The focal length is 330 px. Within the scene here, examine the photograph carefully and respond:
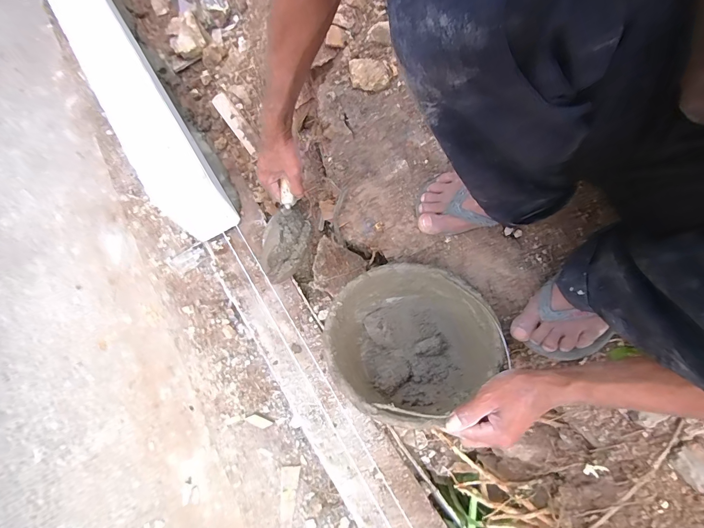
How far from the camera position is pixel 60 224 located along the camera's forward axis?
1.621 m

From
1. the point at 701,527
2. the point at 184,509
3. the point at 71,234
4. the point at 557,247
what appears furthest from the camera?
the point at 71,234

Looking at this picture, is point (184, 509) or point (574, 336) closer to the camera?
point (574, 336)

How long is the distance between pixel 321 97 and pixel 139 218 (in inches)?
53.92

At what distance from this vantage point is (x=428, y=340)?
59.6 cm

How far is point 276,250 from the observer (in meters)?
0.574

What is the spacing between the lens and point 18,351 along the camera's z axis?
1.419 m

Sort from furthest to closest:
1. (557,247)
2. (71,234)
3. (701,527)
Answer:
(71,234)
(557,247)
(701,527)

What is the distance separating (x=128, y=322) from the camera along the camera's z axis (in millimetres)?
1411

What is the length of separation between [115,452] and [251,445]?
527 millimetres

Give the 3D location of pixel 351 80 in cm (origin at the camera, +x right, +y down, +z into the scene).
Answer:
(-0.1, -33.2, 59.9)

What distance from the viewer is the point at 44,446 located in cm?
125.8

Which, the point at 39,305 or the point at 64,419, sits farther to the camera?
the point at 39,305

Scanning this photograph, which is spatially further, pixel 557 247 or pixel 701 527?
pixel 557 247

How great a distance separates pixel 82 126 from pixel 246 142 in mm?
1507

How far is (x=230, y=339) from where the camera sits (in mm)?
1411

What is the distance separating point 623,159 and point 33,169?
88.89 inches

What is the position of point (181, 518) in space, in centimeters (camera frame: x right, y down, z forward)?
(-62.2, 93.0, 121.2)

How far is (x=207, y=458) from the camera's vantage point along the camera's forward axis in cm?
127.2

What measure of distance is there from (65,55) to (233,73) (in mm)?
1807

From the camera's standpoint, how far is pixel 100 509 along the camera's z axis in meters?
1.214

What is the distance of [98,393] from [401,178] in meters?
1.512

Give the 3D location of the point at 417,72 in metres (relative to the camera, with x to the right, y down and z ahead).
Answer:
(0.037, -0.107, 0.185)
